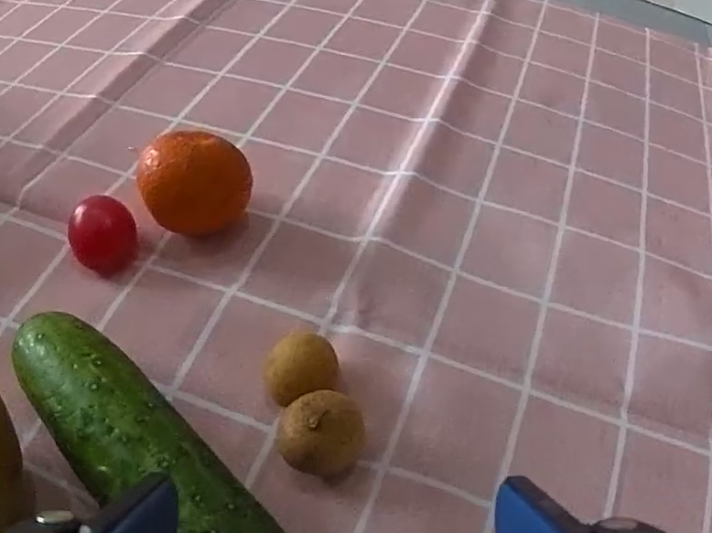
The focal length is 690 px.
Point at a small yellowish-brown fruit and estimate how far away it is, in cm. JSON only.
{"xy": [320, 432], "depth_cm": 20.3}
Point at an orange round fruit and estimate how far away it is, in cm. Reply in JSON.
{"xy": [193, 180], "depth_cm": 25.2}
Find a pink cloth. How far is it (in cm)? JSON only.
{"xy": [589, 259], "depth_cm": 28.2}
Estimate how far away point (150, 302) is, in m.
0.26
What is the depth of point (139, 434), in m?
0.18
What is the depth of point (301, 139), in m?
0.32
